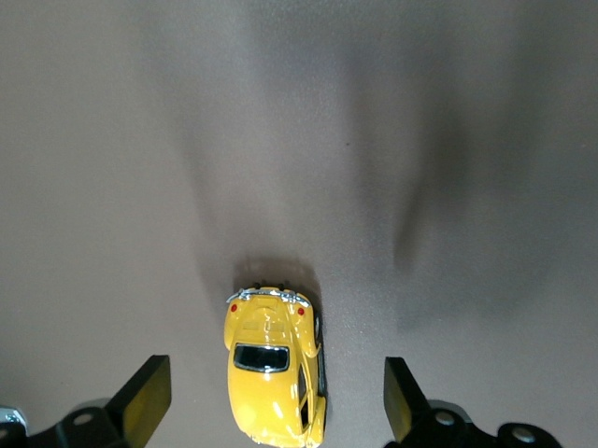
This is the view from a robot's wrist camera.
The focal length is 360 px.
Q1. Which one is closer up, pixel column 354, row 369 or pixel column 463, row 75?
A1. Pixel column 463, row 75

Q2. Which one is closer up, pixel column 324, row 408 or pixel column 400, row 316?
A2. Pixel column 400, row 316

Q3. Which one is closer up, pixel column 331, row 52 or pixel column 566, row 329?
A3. Pixel column 331, row 52

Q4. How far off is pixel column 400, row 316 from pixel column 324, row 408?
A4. Approx. 78 mm

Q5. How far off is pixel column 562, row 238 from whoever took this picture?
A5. Approx. 143 mm

